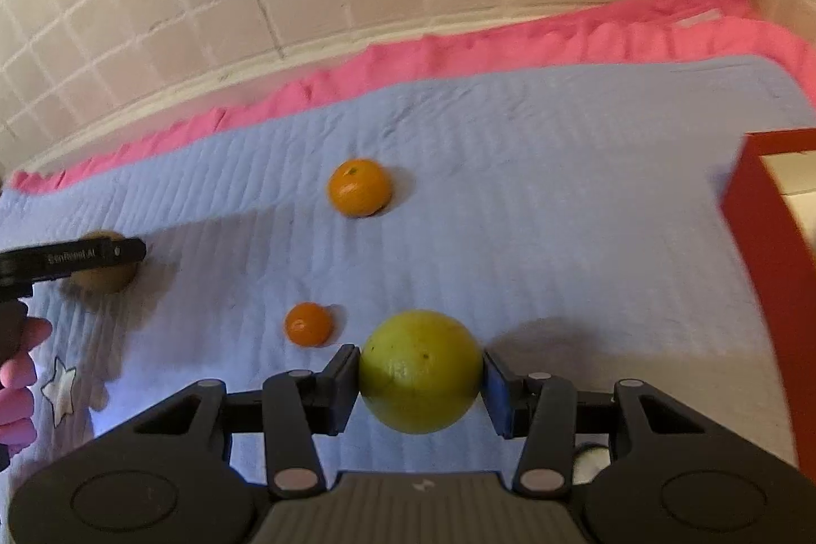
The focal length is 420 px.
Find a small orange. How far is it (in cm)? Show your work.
Position in the image: (308, 324)
Opposite edges: (283, 325), (336, 325)
Size in the image = 336 − 283 = 53 px
Physical size ≈ 2.9 cm
Distance from the camera = focal length × physical size ÷ size in the image = 420 × 2.9 ÷ 53 = 23.0 cm
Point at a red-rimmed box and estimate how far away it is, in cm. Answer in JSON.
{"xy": [780, 285], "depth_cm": 17.0}
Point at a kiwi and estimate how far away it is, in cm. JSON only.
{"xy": [105, 276], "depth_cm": 25.5}
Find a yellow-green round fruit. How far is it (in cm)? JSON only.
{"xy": [421, 372], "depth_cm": 12.0}
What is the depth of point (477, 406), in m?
0.197
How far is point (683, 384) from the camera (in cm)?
18.2
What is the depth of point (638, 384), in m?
0.084
